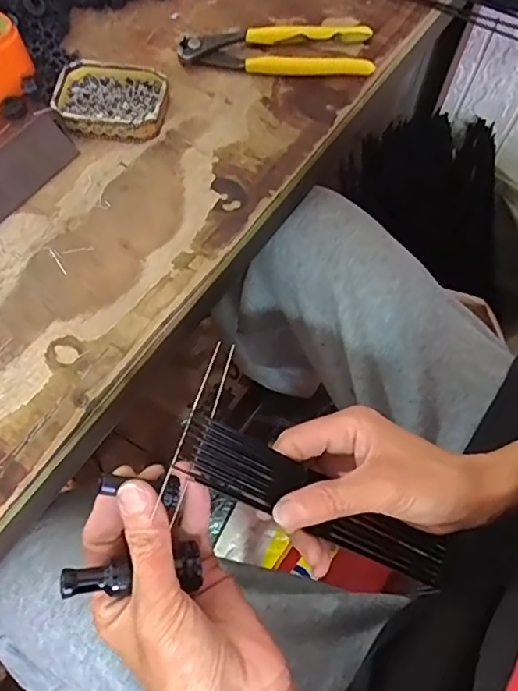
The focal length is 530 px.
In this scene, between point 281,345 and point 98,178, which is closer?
point 98,178

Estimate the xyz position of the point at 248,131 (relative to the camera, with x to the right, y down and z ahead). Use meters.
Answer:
(-0.009, -0.174, 0.426)

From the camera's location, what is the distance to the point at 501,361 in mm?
456

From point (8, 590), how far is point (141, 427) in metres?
0.779

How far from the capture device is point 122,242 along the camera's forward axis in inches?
15.50

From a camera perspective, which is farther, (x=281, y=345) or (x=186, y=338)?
(x=186, y=338)

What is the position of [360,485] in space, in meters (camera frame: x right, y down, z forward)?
(0.054, 0.075, 0.281)

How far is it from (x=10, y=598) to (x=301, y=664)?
211mm

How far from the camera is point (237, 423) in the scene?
1.080 meters

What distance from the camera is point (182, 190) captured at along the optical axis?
41.0cm

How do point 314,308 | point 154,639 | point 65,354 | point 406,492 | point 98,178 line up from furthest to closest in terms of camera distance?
point 314,308
point 98,178
point 65,354
point 406,492
point 154,639

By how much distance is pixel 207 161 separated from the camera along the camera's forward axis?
0.418 m

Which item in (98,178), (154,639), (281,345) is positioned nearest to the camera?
(154,639)

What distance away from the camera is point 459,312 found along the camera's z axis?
46.1 cm

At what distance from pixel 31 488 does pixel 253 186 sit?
0.873ft

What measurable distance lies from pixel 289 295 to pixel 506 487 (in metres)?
0.243

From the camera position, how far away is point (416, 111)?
742 millimetres

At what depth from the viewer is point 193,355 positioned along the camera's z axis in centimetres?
107.3

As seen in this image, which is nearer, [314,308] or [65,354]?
[65,354]

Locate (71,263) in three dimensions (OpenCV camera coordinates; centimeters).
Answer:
(-13.9, -6.1, 38.8)

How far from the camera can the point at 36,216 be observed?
400 mm

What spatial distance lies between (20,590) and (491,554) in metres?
0.312

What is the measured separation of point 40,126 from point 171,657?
1.247 ft
